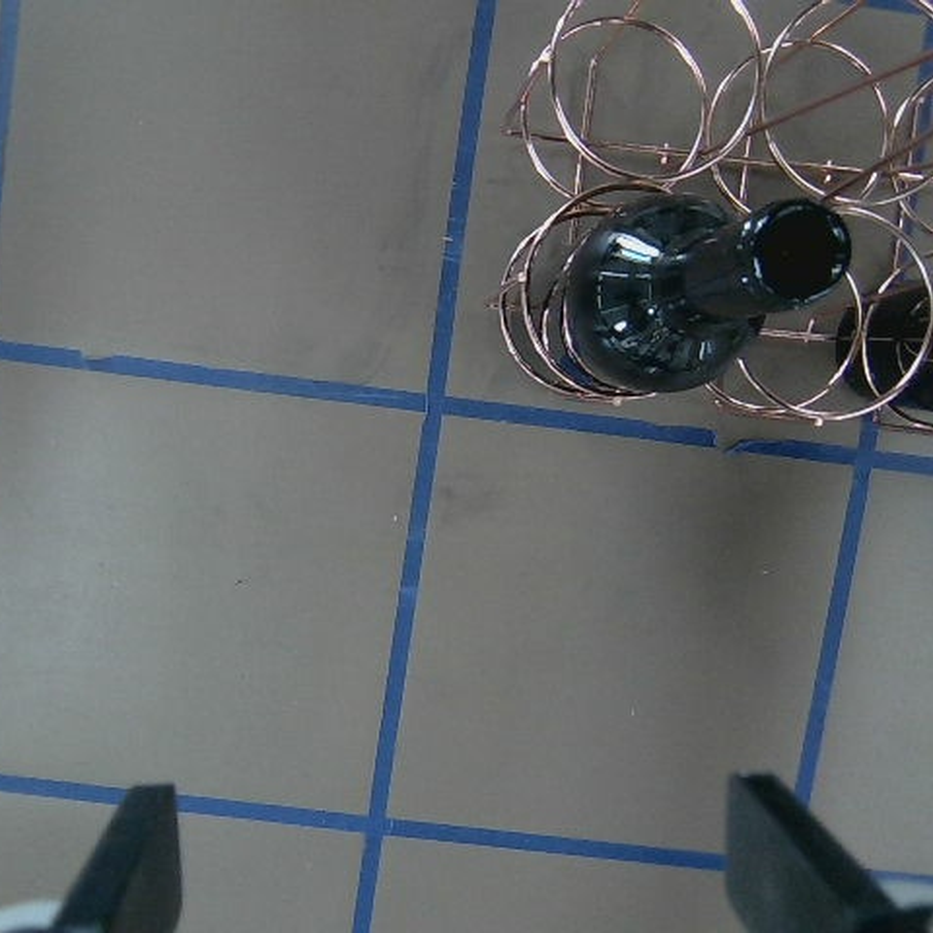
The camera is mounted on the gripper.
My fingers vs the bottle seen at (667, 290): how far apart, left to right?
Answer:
Maybe 0.081 m to the right.
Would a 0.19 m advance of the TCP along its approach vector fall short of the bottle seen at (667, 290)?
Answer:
No.
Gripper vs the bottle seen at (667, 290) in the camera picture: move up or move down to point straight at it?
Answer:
Needs to go up.
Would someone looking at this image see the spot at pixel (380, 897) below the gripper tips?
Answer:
Yes.
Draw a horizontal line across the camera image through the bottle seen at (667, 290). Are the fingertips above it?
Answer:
No.
